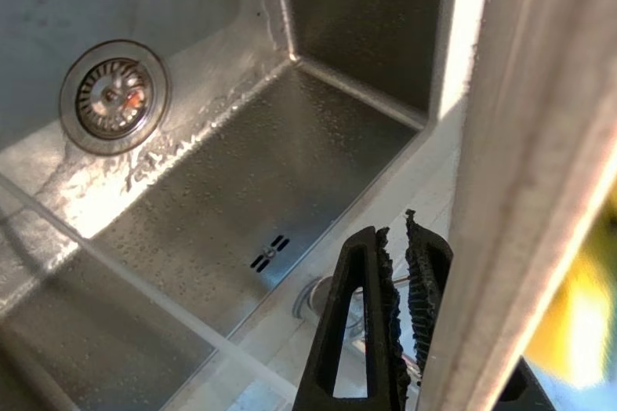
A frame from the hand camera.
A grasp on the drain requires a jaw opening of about 11 centimetres.
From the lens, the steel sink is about 60 centimetres away.
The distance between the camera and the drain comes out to 49 centimetres.
